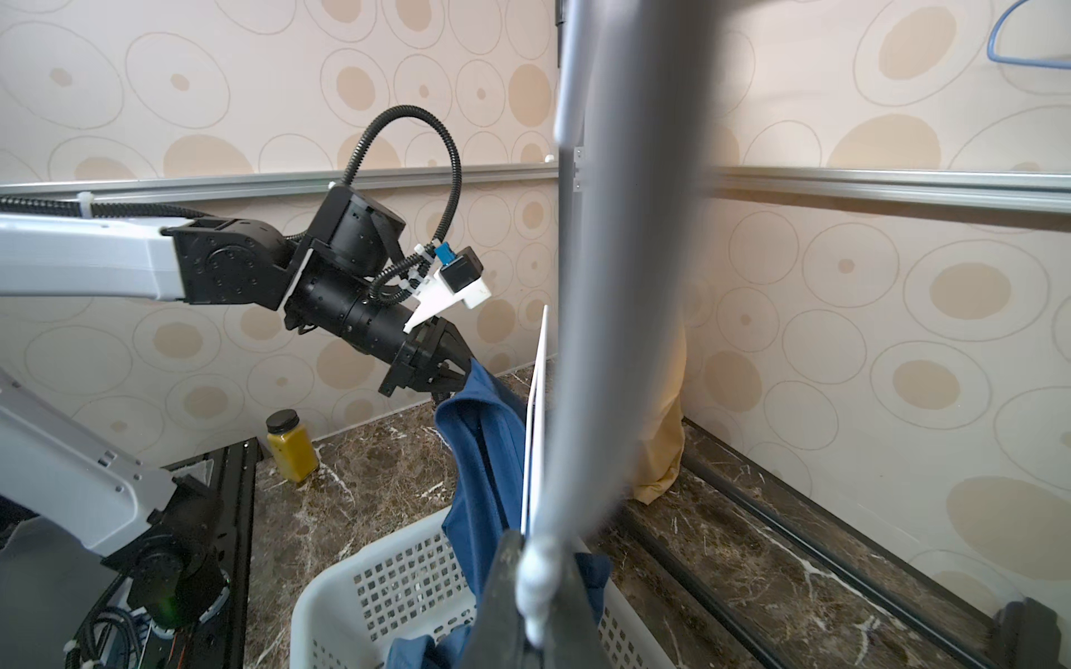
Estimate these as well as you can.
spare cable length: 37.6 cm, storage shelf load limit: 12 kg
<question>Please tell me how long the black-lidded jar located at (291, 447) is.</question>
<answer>0.114 meters</answer>
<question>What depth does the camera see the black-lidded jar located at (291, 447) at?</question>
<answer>0.587 meters</answer>
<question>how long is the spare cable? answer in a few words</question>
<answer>37.6 cm</answer>
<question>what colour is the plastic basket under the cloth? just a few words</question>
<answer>it's white</answer>
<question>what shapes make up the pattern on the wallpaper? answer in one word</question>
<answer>circles</answer>
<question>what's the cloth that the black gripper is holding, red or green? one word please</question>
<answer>blue</answer>
